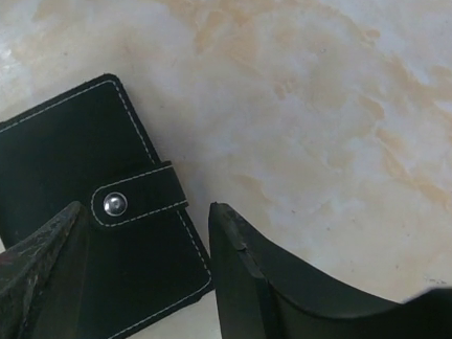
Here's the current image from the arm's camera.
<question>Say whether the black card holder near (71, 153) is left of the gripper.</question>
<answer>yes</answer>
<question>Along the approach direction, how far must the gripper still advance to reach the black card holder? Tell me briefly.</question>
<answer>42 millimeters forward.</answer>
